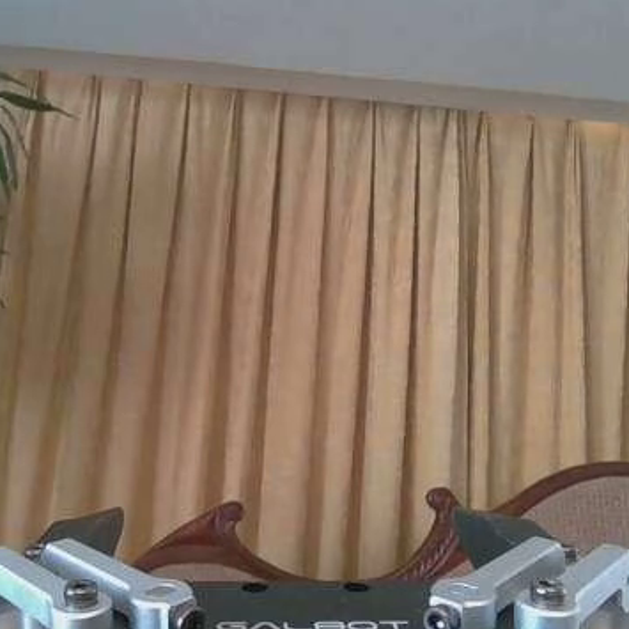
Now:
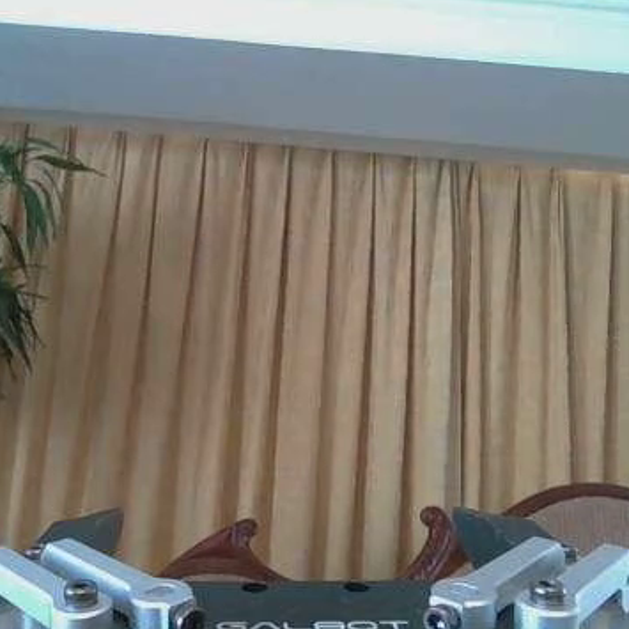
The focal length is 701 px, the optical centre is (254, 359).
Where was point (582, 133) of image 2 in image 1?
[606, 75]
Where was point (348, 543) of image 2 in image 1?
[344, 527]
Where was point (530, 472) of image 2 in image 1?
[543, 450]
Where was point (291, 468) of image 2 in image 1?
[282, 446]
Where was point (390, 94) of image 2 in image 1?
[395, 26]
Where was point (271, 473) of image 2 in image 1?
[261, 452]
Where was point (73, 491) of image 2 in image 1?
[43, 472]
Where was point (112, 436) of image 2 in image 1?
[85, 411]
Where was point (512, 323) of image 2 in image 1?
[524, 288]
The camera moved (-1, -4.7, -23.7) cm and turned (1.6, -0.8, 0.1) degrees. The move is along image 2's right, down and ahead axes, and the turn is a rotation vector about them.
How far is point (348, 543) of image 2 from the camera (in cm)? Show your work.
Match in image 1: (344, 527)
Lens distortion: small
With the camera's turn undone = (344, 527) rotated by (-1.6, 0.8, -0.1) degrees = (355, 548)
Shift in x = 355 - 348 = 7 px, too small to triangulate
Depth ≈ 256.3 cm
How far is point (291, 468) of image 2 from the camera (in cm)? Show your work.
Match in image 1: (282, 446)
Lens distortion: small
With the camera's turn undone = (282, 446) rotated by (-1.6, 0.8, -0.1) degrees = (292, 466)
Shift in y = 466 - 468 = -2 px, too small to triangulate
Depth ≈ 259.4 cm
